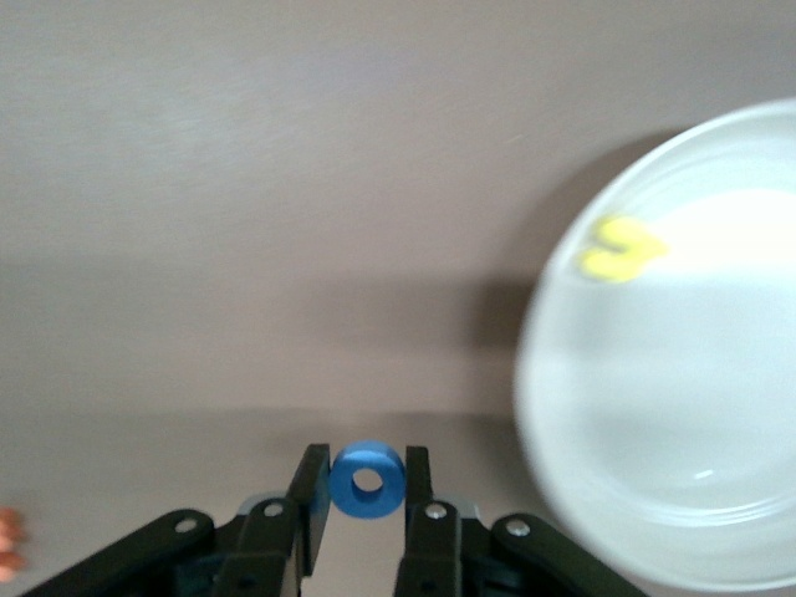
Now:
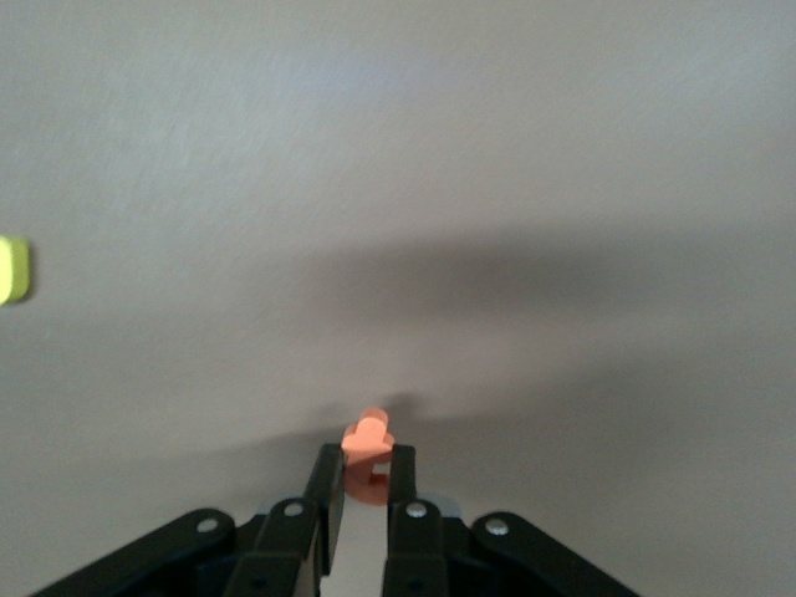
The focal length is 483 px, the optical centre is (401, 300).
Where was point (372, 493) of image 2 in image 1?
moved
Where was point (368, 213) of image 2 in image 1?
[41, 321]
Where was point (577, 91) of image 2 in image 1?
[222, 257]
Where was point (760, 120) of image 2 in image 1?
[370, 306]
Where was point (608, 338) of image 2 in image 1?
[237, 455]
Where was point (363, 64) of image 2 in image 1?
[47, 204]
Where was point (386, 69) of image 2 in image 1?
[65, 212]
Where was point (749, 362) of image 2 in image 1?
hidden
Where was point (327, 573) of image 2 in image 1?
on the gripper
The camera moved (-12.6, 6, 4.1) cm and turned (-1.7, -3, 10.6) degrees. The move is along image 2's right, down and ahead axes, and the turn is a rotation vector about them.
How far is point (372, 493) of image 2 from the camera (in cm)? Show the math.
In image 1: it moved, so can't triangulate
Estimated depth ~ 15.5 cm
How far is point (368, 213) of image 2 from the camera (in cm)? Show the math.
In image 1: (41, 321)
Lens distortion: small
With the camera's turn undone = (41, 321) rotated by (1.7, 3, -10.6) degrees = (88, 367)
Parallax in x = 88 - 368 = -280 px
Pixels from centre = 88 - 401 = -313 px
Depth = (focal length * move right - pixels from centre * move ahead) / parallax = (483 * (-12.6) - (-313) * 4.1) / (-280) = (-6085.8 - (-1283.3)) / (-280) = -4802.5 / (-280) = 17.2 cm
